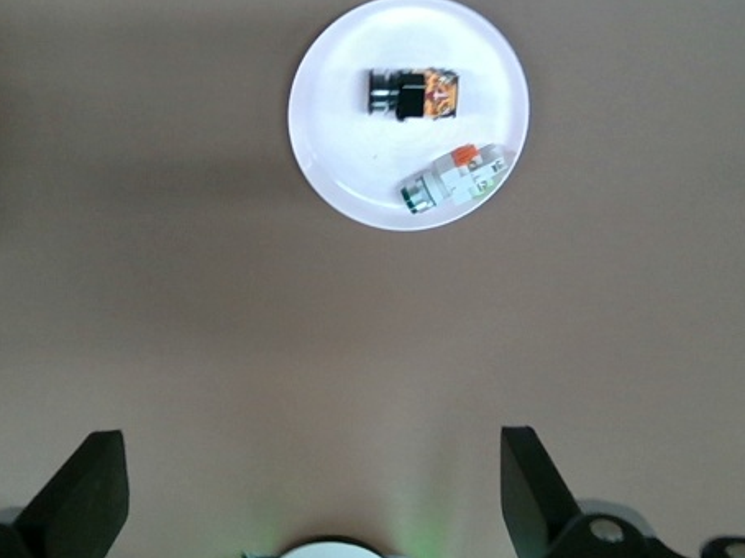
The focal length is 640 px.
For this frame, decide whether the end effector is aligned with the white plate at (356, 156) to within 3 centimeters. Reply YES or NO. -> NO
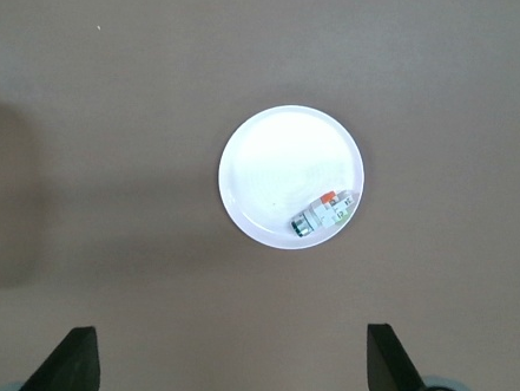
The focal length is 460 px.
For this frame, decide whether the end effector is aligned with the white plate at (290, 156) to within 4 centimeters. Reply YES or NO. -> NO
